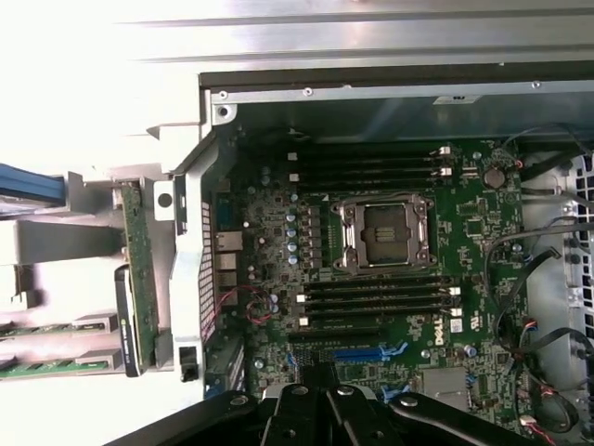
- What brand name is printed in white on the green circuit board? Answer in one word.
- Dell
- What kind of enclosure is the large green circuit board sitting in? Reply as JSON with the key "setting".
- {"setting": "open computer case"}
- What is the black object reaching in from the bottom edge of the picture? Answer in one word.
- Gripper
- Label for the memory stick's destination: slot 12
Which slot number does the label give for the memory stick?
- The label says the memory stick should go in slot 12.
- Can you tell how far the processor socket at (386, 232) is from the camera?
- 36.0cm
